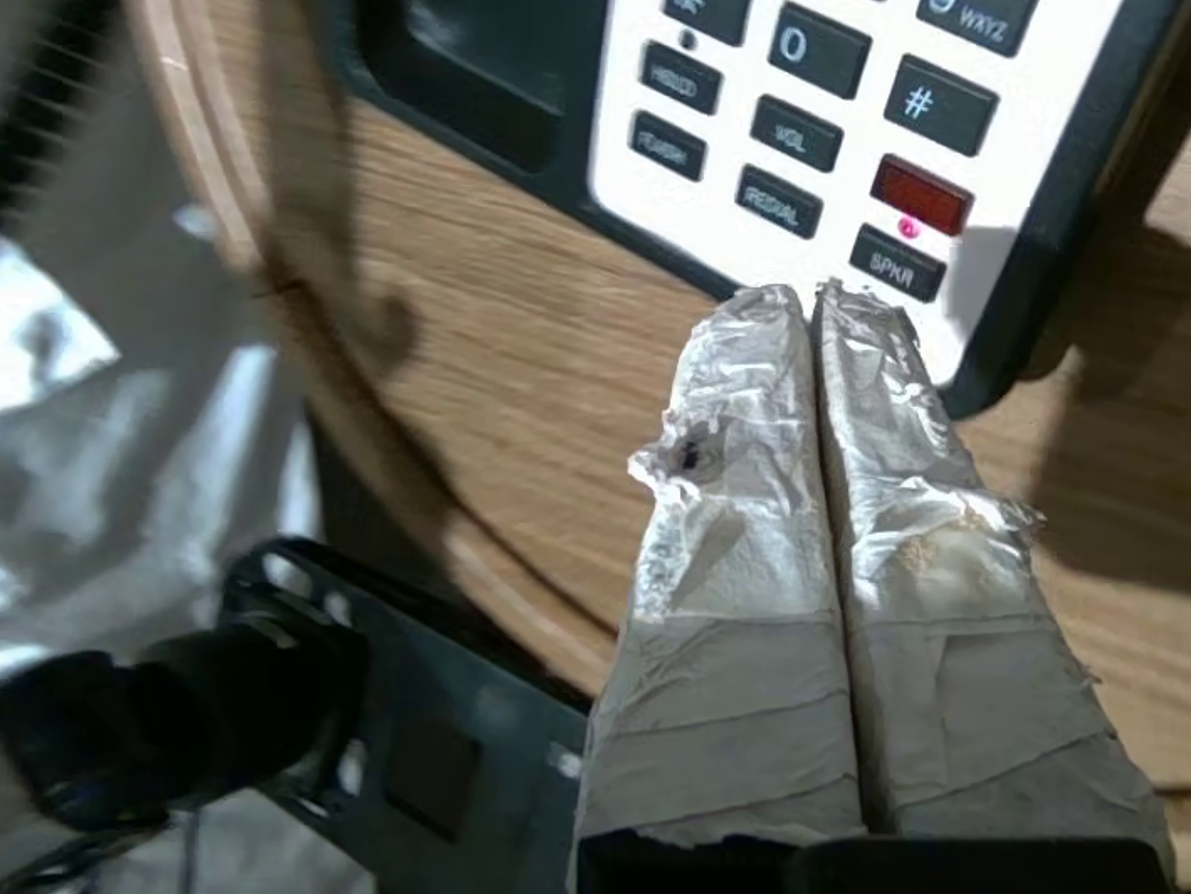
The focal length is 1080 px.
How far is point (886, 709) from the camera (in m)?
0.073
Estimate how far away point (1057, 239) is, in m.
0.149
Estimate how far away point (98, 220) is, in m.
0.591
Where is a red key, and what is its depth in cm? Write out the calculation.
Position in the image: (921, 194)
Edges: (877, 173), (967, 218)
Apparent size = √((967 − 877)² + (218 − 173)²) = 101 px
Physical size ≈ 1.5 cm
Depth = focal length × physical size / apparent size = 1080 × 1.5 / 101 = 16.0 cm
